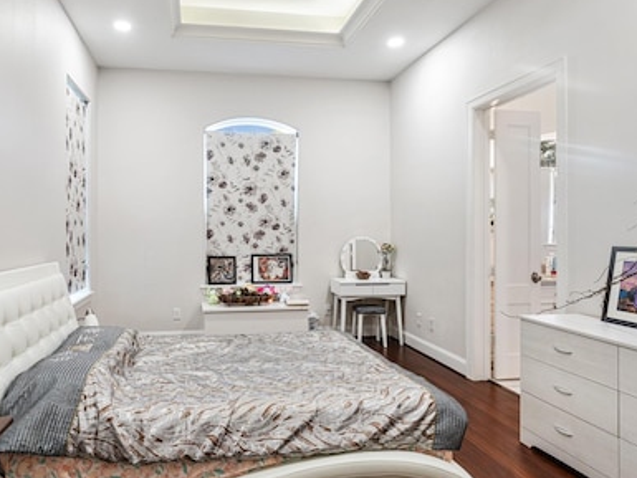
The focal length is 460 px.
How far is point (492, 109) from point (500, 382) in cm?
221

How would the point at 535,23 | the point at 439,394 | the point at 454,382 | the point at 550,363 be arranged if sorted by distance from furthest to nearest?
1. the point at 454,382
2. the point at 535,23
3. the point at 550,363
4. the point at 439,394

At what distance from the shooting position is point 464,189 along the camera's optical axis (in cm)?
403

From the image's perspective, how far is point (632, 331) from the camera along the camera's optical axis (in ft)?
8.12

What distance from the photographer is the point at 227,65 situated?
447cm

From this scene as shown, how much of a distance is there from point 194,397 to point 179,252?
2883mm

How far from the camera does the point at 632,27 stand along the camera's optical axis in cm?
259

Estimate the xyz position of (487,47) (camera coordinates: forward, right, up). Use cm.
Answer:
(366, 125, 147)

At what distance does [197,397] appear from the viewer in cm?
195

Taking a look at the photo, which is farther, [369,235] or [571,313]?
[369,235]

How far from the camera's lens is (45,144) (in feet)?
8.89

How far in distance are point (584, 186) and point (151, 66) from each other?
3.84m

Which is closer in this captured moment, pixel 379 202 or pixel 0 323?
pixel 0 323

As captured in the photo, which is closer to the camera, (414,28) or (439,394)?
(439,394)

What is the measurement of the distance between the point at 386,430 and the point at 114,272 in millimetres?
3402

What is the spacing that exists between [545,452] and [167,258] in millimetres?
3468

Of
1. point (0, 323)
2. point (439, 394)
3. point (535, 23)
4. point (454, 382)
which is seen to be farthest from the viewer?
point (454, 382)

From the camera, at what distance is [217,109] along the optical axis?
472 centimetres

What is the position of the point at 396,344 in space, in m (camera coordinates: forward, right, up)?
(5.10, 0.79, -1.13)

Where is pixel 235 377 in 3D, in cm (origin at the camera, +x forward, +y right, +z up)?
(229, -43, -70)

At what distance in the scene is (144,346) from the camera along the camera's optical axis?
2727 millimetres

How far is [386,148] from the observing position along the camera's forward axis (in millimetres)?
5322

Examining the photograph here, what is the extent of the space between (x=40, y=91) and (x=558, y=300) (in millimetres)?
3480
